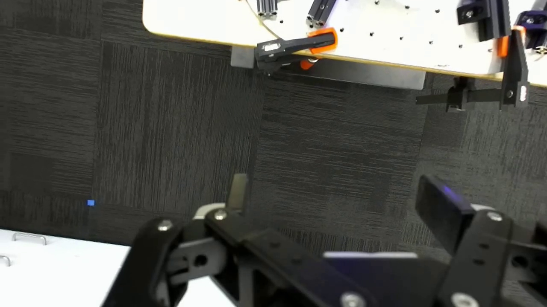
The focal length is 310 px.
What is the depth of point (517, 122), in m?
1.163
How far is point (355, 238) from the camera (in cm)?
123.2
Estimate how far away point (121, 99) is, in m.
1.145
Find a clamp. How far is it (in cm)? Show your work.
Location: (274, 51)
Opposite edges: (255, 60), (337, 41)
Apparent span = sqrt((337 - 255)^2 + (60 - 41)^2) = 84 px
Actual span ≈ 10.9 cm
Depth = focal length * actual span / apparent span = 310 * 10.9 / 84 = 40.2 cm
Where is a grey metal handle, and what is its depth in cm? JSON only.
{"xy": [18, 233], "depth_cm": 104.9}
